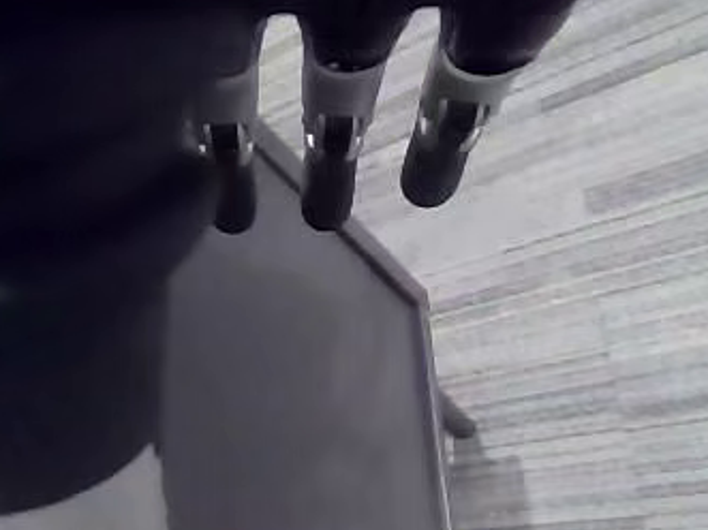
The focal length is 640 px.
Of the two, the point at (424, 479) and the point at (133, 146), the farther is the point at (424, 479).
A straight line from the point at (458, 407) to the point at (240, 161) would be fifty-one centimetres long.
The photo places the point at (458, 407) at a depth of sixty-three centimetres.
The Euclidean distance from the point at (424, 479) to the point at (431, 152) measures twenty-seven centimetres.
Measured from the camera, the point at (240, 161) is sixteen centimetres away.
